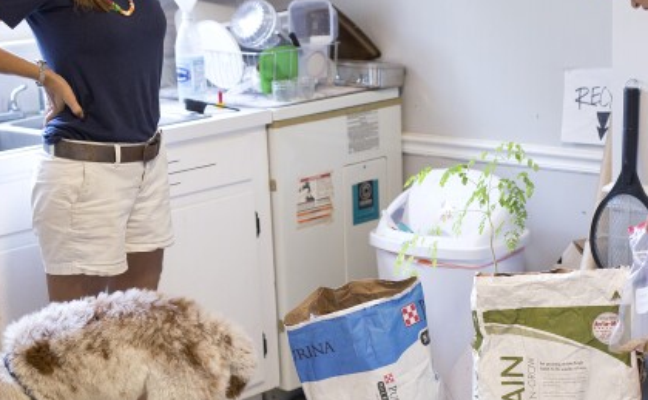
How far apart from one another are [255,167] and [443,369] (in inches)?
31.6

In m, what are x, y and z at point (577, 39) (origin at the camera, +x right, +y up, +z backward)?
(0.73, 0.46, -3.74)

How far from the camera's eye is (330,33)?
13.8ft

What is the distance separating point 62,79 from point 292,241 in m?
1.12

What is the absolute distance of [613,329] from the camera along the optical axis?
9.38 feet

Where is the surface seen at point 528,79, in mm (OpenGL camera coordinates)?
(609, 360, -3880)

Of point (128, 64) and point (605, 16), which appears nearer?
point (128, 64)

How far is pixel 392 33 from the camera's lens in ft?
13.9

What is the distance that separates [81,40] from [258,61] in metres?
1.02

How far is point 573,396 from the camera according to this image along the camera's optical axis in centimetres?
291

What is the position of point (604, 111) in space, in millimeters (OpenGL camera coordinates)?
(792, 250, -3665)

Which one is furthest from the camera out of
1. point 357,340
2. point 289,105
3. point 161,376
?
point 289,105

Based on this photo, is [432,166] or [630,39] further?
[432,166]

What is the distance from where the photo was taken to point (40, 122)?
3819mm

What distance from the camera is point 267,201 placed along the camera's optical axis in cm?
389

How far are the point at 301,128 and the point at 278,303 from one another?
53 cm

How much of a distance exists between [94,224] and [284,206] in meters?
0.91

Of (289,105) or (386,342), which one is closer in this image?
(386,342)

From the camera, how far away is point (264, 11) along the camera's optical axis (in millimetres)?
4194

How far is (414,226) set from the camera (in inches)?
146

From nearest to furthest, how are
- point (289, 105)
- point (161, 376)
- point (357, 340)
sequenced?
point (161, 376) < point (357, 340) < point (289, 105)

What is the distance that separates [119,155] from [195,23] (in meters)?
1.11

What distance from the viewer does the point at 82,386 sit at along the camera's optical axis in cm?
269
